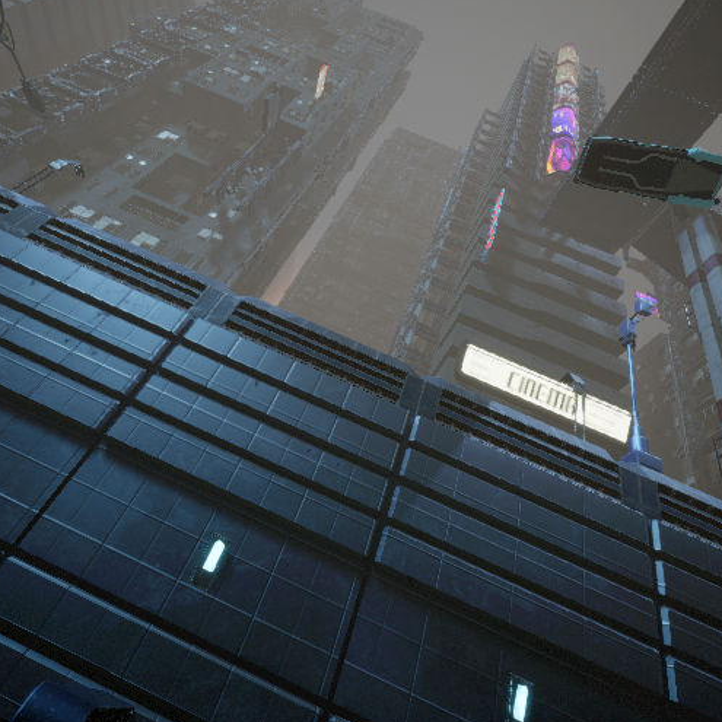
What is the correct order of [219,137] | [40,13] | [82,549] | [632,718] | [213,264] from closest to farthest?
[82,549] < [632,718] < [213,264] < [219,137] < [40,13]

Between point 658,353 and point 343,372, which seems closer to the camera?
point 343,372

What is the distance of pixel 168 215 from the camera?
33757mm

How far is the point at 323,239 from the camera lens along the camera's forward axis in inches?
3050

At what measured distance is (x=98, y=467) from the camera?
9190 mm

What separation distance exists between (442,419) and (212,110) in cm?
3962

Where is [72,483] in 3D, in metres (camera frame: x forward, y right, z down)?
(8.90, -5.55, 2.32)

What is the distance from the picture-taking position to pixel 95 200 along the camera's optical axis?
105 feet

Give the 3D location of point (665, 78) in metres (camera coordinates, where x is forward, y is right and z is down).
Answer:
(28.41, 18.77, -17.55)

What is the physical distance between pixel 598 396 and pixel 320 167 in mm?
30963

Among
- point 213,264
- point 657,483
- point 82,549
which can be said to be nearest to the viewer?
point 82,549

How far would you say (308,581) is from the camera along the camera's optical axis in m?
9.14

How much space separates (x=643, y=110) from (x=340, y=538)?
34.1 metres

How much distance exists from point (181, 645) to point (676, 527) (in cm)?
1152

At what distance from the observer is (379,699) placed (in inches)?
333

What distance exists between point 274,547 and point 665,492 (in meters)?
10.3

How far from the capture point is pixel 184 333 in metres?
11.2

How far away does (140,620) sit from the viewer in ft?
26.2

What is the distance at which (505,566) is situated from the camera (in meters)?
10.1

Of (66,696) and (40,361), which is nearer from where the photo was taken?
(66,696)

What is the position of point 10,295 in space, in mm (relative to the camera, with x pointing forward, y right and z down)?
(10461, -8247, -1558)

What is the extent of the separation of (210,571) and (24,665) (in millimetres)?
2906

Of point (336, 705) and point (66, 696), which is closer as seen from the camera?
point (66, 696)
